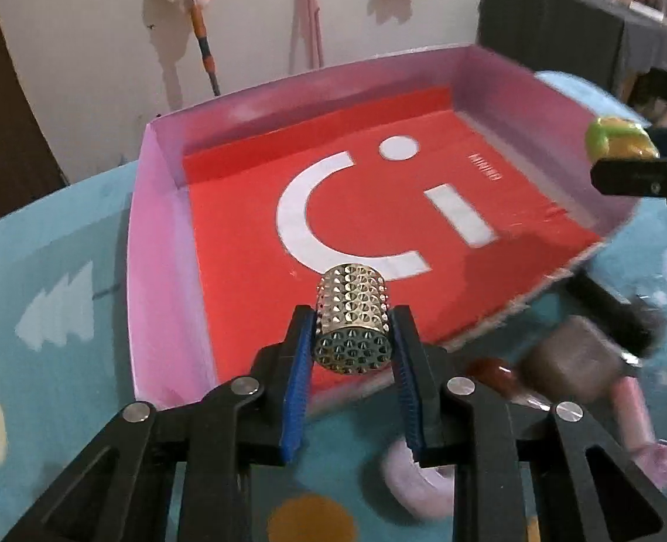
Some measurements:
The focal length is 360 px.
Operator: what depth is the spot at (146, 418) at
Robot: 3 inches
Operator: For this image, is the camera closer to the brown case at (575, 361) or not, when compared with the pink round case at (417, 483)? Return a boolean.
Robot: false
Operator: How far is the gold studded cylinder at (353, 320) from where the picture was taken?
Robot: 4 inches
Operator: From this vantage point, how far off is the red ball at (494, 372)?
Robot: 6 inches
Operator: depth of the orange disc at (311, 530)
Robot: 5 inches
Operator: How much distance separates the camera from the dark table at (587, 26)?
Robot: 29 inches
